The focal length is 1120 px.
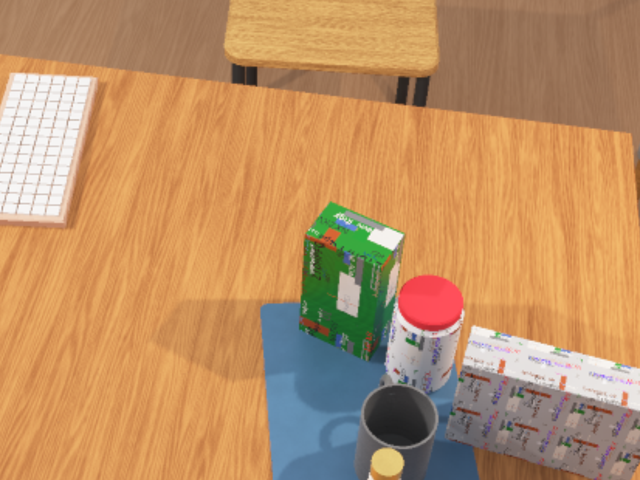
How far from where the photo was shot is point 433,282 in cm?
130.0

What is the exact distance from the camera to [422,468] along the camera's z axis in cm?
124.2

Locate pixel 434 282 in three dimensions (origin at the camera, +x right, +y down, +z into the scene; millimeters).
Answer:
(133, 50, 1300)

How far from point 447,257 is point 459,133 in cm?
25.3

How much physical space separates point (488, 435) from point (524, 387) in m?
0.110

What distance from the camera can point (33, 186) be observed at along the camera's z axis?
1544 mm

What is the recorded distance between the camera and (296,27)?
2334 mm

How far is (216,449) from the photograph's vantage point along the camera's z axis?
1299 mm

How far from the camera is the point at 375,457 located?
3.389 ft

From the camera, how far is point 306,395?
1352 millimetres

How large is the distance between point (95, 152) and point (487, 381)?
0.703 m

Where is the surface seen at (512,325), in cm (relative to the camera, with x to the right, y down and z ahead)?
(24.9, 11.1, 144.4)

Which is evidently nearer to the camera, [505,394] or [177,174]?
[505,394]

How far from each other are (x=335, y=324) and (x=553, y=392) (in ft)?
0.975

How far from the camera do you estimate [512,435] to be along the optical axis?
4.188 ft

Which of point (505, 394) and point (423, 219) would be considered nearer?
point (505, 394)

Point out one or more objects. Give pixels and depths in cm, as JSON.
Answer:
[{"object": "box", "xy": [555, 406], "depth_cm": 121.4}, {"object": "jar", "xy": [425, 332], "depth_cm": 127.1}, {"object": "keyboard", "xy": [34, 152], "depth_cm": 158.9}]
